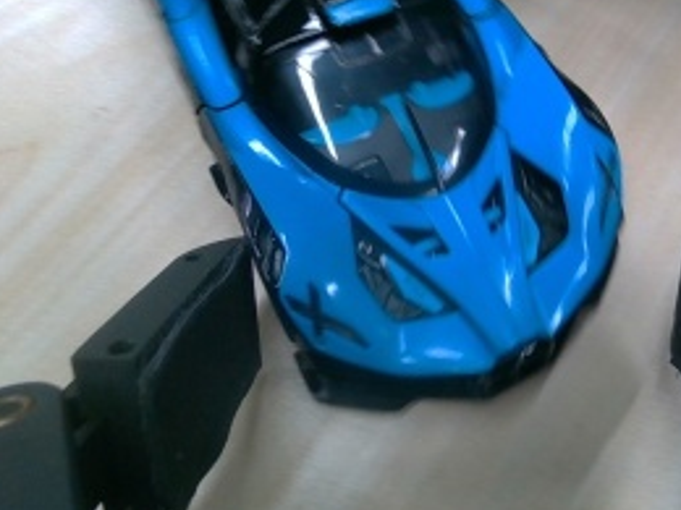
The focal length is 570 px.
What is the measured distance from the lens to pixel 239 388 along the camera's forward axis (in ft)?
0.287

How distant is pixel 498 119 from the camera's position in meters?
0.086

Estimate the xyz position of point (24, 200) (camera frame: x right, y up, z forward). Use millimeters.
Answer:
(-63, 11, 123)

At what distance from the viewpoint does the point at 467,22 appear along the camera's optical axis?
9.1 centimetres

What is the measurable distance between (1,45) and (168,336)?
106 millimetres

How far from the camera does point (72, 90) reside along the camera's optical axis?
134 millimetres

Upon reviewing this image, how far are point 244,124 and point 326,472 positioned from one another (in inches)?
2.38

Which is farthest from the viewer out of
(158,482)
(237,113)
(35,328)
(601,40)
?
(601,40)

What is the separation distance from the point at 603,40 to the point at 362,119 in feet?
0.291

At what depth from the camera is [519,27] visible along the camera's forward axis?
92 millimetres

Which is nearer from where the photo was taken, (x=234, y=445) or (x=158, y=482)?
(x=158, y=482)

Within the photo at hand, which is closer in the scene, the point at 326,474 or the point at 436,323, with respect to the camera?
the point at 436,323

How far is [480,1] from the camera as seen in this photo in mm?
92

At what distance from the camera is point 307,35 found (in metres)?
0.089

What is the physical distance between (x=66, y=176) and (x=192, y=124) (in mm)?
27

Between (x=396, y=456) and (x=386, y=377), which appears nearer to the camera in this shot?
(x=386, y=377)

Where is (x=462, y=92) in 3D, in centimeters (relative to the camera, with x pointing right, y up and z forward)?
(1.9, 2.6, 8.7)

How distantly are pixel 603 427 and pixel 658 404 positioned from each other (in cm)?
1.2

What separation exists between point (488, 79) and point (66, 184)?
89 millimetres

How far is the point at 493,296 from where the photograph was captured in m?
0.079

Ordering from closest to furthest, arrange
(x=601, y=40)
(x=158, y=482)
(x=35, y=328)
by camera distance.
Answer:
(x=158, y=482), (x=35, y=328), (x=601, y=40)

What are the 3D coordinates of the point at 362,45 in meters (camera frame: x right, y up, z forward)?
(0.004, 0.033, 0.089)

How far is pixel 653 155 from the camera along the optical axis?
12.4 cm
